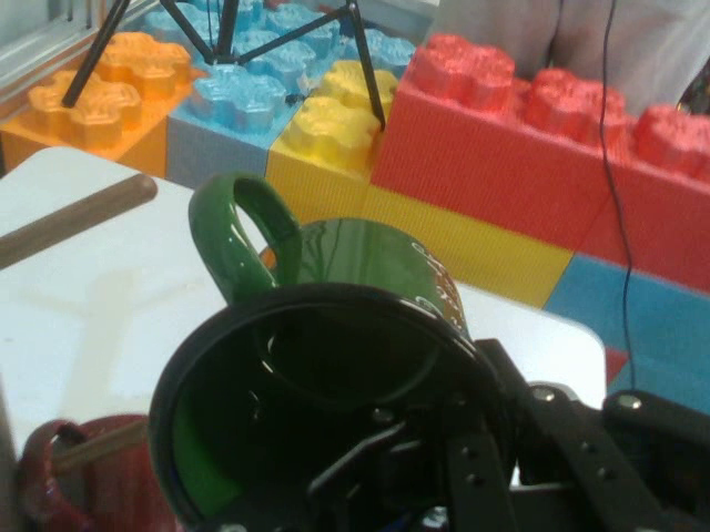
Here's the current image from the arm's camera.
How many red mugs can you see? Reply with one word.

One

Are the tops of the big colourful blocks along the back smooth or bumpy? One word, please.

Bumpy

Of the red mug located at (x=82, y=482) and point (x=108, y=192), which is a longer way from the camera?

the red mug located at (x=82, y=482)

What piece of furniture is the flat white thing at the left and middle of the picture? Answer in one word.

Table

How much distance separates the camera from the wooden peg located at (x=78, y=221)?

0.205 metres

